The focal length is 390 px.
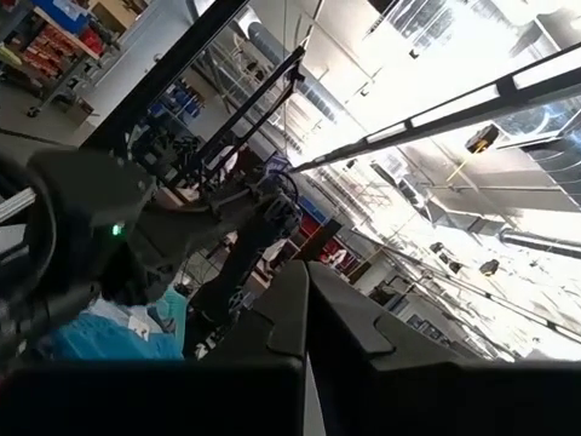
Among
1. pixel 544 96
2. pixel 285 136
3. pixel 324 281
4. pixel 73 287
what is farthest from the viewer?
pixel 285 136

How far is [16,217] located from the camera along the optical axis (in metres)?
0.69

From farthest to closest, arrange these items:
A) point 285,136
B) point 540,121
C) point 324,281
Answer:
1. point 285,136
2. point 540,121
3. point 324,281

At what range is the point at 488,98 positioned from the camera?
239.6cm

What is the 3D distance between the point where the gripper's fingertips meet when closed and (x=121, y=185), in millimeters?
171

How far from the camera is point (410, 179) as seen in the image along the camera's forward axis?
5265mm

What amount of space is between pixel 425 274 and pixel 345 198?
143.2 centimetres

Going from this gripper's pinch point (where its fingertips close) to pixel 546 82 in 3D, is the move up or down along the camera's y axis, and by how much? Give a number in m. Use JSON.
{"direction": "up", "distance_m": 0.677}

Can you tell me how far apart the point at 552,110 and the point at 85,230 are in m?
3.16

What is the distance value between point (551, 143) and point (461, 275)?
2.68 meters

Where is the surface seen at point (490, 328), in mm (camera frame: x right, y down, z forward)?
(2524, 1407, 5111)

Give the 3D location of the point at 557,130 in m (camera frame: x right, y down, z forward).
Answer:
(1.782, -0.588, 2.732)

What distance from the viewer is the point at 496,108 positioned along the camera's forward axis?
7.765 feet

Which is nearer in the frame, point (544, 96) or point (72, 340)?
point (72, 340)

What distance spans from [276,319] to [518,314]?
5.79 metres

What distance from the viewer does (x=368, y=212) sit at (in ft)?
17.04

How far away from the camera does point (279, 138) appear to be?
502.7cm

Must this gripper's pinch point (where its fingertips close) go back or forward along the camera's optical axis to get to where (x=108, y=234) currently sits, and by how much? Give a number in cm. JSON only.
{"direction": "forward", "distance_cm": 11.2}

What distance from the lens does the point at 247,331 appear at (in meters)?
0.07

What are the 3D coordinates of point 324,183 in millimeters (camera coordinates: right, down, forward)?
(436, -451, 5160)

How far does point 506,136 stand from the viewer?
3.19 meters

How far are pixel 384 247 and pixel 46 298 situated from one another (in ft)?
16.87

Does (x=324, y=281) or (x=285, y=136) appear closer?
(x=324, y=281)

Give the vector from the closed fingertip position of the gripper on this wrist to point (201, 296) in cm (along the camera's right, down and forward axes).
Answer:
(-16.9, 12.7, 60.3)

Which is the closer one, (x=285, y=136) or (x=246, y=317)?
(x=246, y=317)

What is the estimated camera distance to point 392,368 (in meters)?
0.06

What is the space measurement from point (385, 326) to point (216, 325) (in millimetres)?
697
